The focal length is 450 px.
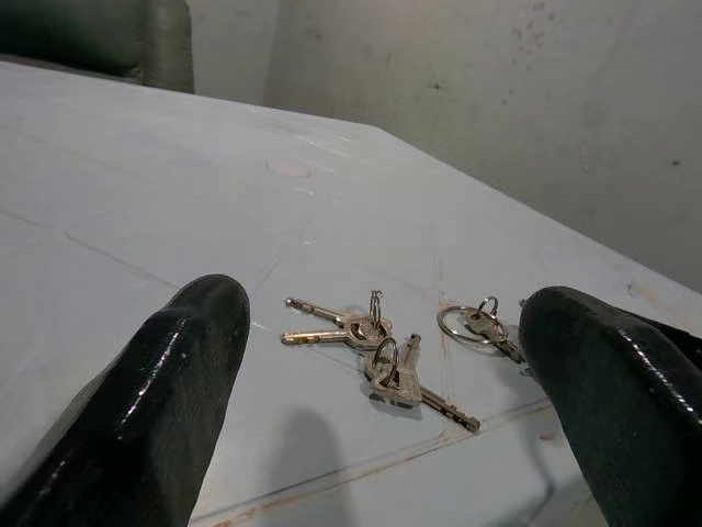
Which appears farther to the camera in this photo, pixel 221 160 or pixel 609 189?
pixel 609 189

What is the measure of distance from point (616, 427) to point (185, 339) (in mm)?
70

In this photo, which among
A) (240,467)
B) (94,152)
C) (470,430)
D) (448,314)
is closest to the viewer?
(240,467)

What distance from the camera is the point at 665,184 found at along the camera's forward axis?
0.816 metres

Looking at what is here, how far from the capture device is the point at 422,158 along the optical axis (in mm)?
791

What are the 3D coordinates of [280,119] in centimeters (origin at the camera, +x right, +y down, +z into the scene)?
(-13.6, -24.3, 77.0)

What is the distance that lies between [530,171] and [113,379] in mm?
999

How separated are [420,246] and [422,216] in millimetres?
94

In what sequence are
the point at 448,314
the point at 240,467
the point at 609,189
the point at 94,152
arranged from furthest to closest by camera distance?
the point at 609,189 > the point at 94,152 > the point at 448,314 > the point at 240,467

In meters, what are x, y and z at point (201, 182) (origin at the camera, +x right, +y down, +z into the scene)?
(-0.140, -0.069, 0.394)

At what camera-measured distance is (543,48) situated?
0.925 m

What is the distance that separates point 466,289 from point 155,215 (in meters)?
0.230

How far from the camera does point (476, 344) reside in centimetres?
26.6

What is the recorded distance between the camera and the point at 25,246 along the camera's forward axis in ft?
0.763

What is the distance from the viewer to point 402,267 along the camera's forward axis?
33.9 cm

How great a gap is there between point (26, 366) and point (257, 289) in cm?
11.5

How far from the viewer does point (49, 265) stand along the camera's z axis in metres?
0.223

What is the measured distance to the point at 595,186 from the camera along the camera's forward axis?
34.27 inches

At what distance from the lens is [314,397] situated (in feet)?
0.621

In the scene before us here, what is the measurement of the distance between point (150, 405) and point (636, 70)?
1013mm

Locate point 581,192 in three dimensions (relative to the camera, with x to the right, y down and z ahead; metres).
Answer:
(0.442, -0.133, 0.884)

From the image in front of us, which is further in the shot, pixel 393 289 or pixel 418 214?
pixel 418 214

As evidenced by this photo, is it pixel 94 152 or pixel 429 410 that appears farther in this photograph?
pixel 94 152
